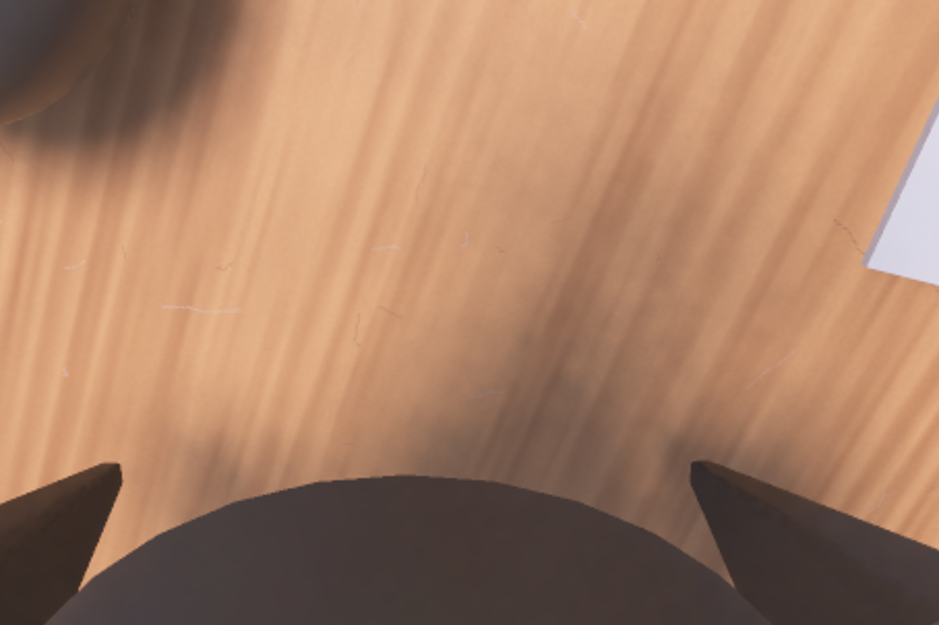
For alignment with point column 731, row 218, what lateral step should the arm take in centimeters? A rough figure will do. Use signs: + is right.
6

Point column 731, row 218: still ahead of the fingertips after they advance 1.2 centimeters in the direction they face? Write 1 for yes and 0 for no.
1

